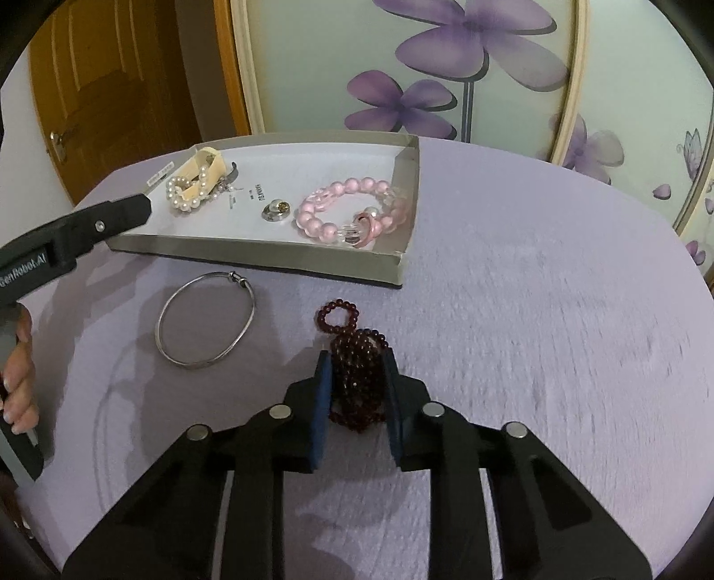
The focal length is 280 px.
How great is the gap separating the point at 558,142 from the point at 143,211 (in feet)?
2.689

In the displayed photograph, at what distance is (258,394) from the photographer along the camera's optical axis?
0.393 ft

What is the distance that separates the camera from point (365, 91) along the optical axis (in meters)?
0.538

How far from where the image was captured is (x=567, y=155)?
1.740 ft

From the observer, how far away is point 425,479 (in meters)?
0.092

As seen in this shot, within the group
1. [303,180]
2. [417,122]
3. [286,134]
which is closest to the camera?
[303,180]

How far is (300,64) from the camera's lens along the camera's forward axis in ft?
1.615

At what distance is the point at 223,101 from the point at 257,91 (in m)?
1.792

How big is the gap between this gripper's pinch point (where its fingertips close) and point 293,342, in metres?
0.036

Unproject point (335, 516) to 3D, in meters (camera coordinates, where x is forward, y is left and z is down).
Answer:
(0.084, 0.008, 0.093)

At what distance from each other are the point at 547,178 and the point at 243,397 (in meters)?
0.374

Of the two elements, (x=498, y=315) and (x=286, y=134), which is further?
(x=286, y=134)

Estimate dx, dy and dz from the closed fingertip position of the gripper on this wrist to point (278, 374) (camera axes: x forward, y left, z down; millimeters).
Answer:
(-3, 39, 5)

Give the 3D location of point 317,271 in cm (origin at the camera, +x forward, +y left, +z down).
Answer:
(15.8, 2.2, -1.1)

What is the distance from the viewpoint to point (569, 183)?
0.257 meters

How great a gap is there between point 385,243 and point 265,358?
98 millimetres

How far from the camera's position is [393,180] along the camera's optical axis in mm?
234

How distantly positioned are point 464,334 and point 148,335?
192 mm

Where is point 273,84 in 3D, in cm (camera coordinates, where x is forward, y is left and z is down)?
(54.1, 21.1, -52.6)

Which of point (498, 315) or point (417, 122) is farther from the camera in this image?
point (417, 122)

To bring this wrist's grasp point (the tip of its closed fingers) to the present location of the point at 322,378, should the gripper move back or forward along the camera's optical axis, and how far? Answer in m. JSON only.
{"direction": "back", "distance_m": 0.033}

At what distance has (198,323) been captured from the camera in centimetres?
14.6

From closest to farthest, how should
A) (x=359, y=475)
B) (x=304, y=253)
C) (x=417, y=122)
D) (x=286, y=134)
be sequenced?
(x=359, y=475), (x=304, y=253), (x=286, y=134), (x=417, y=122)

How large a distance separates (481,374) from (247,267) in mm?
154

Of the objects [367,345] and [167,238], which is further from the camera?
[167,238]

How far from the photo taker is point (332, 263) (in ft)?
0.489

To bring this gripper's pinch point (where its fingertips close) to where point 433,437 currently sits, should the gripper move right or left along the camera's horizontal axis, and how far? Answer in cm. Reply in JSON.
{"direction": "right", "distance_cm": 2.1}
